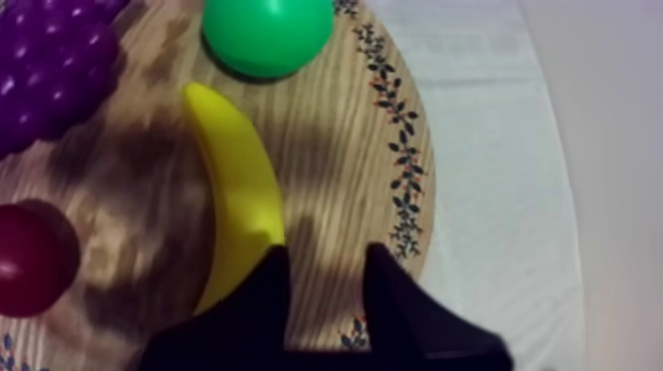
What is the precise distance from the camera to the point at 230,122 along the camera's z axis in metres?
0.173

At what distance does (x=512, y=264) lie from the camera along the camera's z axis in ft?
0.922

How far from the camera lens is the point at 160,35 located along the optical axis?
175 millimetres

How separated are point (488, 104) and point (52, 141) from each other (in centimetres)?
29.7

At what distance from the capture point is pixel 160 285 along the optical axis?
163 mm

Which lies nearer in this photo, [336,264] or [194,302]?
[194,302]

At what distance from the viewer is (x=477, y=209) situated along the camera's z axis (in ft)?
0.876

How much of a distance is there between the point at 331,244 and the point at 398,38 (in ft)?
0.487

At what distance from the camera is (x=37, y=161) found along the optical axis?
14.1 cm

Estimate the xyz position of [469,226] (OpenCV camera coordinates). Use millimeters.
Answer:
(90, 28, 261)

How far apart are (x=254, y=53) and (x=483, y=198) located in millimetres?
194

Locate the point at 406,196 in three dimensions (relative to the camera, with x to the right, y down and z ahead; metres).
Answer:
(0.038, 0.006, 0.223)

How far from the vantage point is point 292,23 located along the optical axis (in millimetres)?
157

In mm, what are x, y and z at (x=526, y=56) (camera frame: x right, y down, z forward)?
(180, -127, 329)

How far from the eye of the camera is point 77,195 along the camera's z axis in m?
0.149

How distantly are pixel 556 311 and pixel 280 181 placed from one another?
287 millimetres

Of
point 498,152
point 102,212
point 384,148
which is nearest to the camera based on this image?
point 102,212

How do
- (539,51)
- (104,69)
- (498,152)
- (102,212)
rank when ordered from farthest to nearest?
(539,51), (498,152), (102,212), (104,69)

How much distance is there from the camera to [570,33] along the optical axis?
0.322 m

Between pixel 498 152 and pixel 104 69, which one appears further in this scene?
pixel 498 152

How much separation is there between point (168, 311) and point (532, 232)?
11.04 inches

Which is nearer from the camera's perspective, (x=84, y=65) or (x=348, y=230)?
(x=84, y=65)

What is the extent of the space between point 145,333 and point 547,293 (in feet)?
1.036
